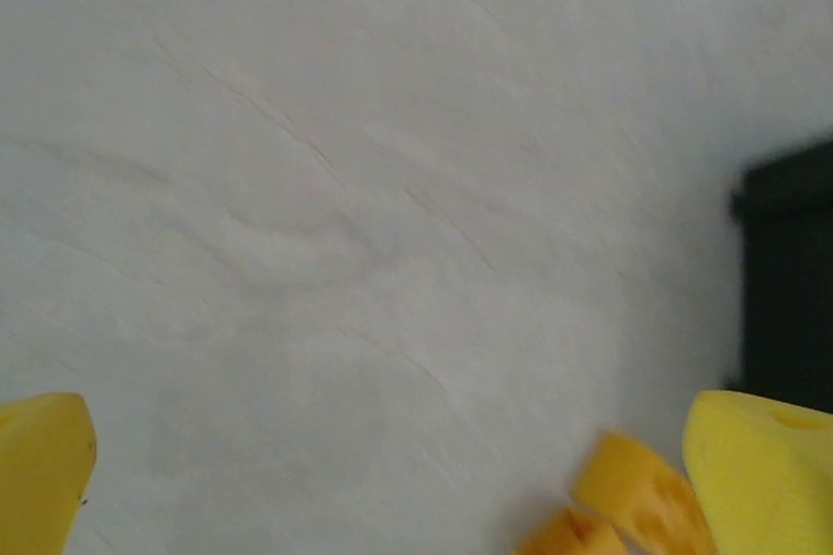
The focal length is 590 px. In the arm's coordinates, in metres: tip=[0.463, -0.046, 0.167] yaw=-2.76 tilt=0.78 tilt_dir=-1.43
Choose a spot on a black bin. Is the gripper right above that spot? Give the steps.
Black bin: at (815, 273)
Going straight down, the gripper lands at: (297, 399)
Gap right in the image ≈ 0.202 m
Gap up in the image ≈ 0.047 m
Image right, in the arm's axes = (cos(yaw), sin(yaw)) = (cos(-2.76), sin(-2.76)) = (-0.928, -0.372)
Image up, in the arm's axes = (-sin(yaw), cos(yaw)) = (0.372, -0.928)
Move = gap right × image right + gap up × image up = 0.202 × (-0.928, -0.372) + 0.047 × (0.372, -0.928) = (-0.170, -0.119) m
Target = tip + move = (0.463, -0.046) + (-0.170, -0.119) = (0.293, -0.165) m
Distance to move = √((-0.170)² + (-0.119)²) = 0.208 m
Lined up (within 0.02 m)? 0.208 ≥ 0.02, so no
